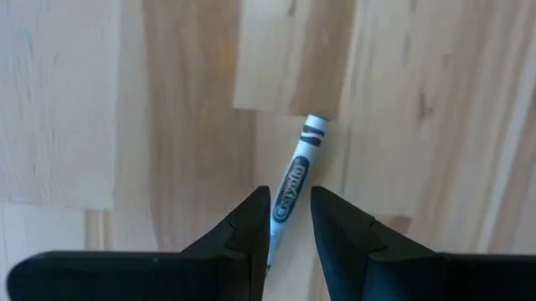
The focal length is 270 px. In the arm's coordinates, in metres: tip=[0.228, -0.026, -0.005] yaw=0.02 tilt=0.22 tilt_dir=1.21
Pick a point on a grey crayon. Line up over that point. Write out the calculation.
Grey crayon: at (295, 179)
Spot straight below the gripper: (292, 196)
Error right in the picture ~ 0.001 m
Error up in the picture ~ 0.008 m
Picture right, in the arm's axes = (cos(yaw), sin(yaw)) = (cos(0.02), sin(0.02)) = (1.000, 0.020)
Picture up, in the arm's axes = (-sin(yaw), cos(yaw)) = (-0.020, 1.000)
Move = error right * picture right + error up * picture up = 0.001 * (1.000, 0.020) + 0.008 * (-0.020, 1.000) = (0.001, 0.008) m
Target = tip + move = (0.228, -0.026) + (0.001, 0.008) = (0.229, -0.018) m
Distance to move = sqrt(0.001**2 + 0.008**2) = 0.008 m
Already lined up (within 0.02 m)? 0.008 < 0.02, so yes
